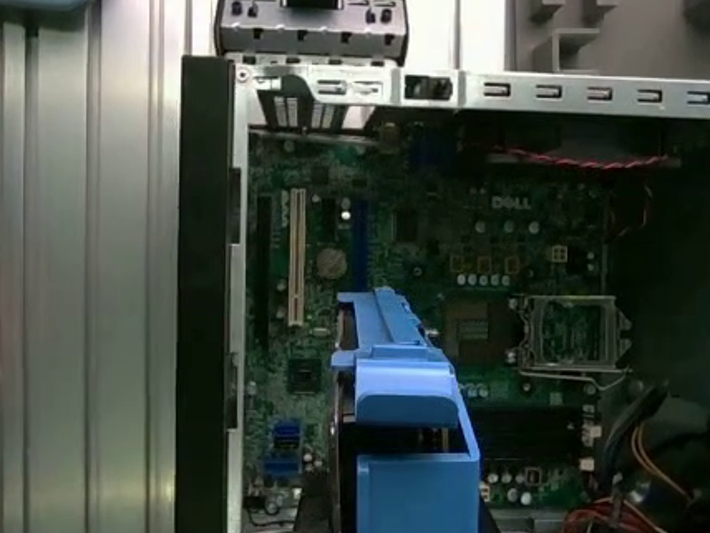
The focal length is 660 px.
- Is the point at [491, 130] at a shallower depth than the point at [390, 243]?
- yes
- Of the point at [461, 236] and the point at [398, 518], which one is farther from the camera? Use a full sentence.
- Between the point at [398, 518] and the point at [461, 236], the greater distance from the camera belongs to the point at [461, 236].
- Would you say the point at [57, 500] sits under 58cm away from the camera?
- yes
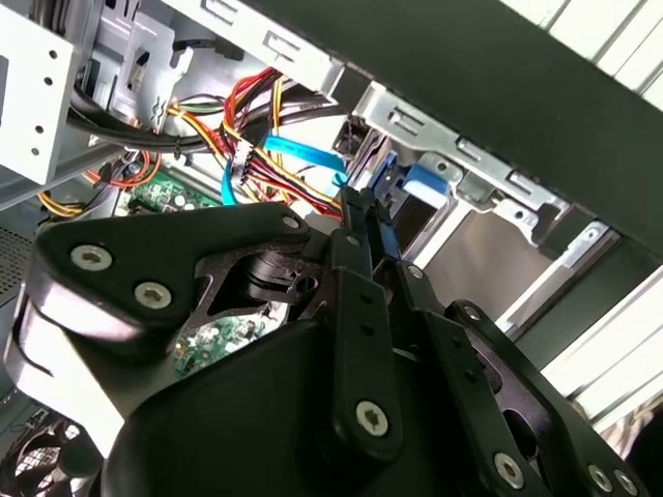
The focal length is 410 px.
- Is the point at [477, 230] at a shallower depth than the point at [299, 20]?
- no
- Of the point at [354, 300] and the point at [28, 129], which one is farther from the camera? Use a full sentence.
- Between the point at [28, 129] and the point at [354, 300], the greater distance from the camera belongs to the point at [28, 129].
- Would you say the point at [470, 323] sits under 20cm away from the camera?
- yes
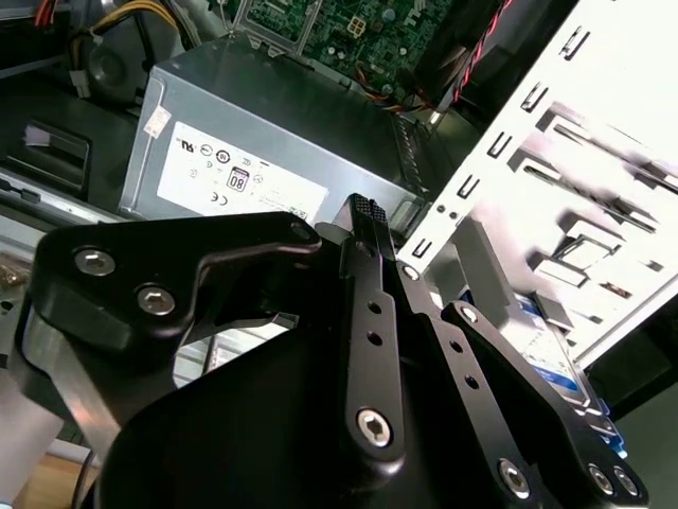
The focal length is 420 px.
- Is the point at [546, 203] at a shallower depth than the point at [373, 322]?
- no
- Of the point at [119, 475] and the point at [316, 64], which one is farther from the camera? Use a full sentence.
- Between the point at [316, 64] and the point at [119, 475], the greater distance from the camera belongs to the point at [316, 64].
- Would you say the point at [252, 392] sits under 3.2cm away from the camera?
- no
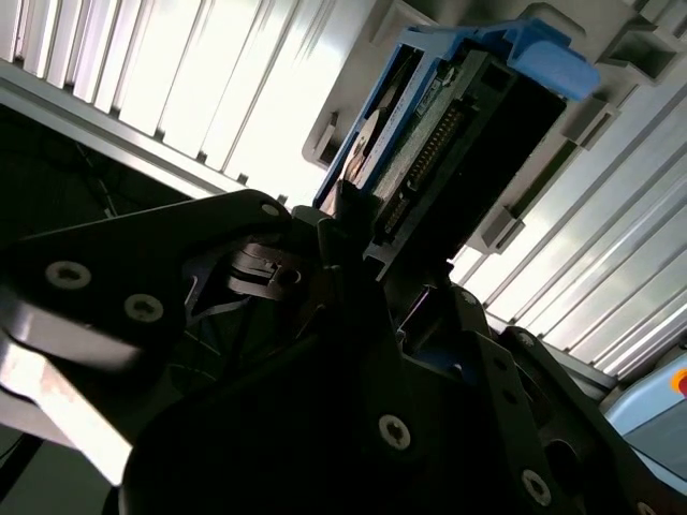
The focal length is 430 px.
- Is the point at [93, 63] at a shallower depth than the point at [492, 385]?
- no
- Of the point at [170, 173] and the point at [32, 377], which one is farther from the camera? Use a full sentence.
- Between the point at [32, 377] and the point at [170, 173], the greater distance from the camera belongs to the point at [170, 173].
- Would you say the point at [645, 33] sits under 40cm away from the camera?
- yes
